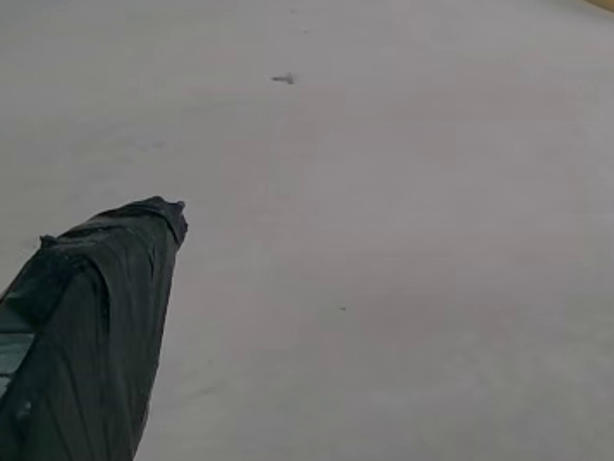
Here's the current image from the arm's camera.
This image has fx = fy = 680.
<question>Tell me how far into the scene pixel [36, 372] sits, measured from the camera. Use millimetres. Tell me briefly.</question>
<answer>Its depth is about 63 mm.</answer>
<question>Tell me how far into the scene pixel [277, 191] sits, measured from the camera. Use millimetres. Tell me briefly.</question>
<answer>Its depth is about 205 mm.</answer>
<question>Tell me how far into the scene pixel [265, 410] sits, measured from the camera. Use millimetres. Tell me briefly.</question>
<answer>Its depth is about 154 mm.</answer>
